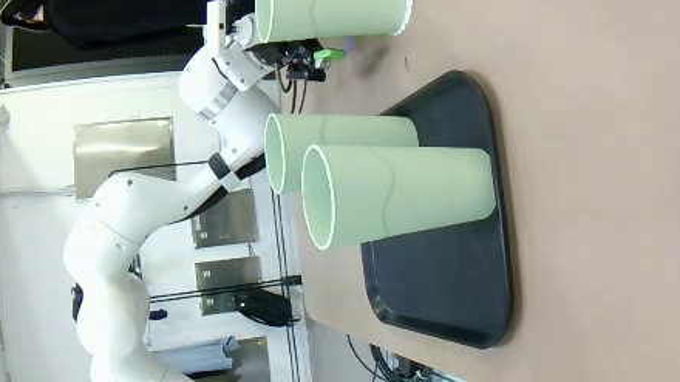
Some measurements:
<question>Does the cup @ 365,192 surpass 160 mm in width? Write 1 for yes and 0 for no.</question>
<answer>0</answer>
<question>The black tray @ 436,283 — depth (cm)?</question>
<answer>61.1 cm.</answer>
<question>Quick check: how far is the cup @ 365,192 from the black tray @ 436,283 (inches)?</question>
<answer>8.7 in.</answer>
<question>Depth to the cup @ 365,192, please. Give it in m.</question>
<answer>0.428 m.</answer>
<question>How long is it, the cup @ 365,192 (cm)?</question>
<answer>16.9 cm.</answer>
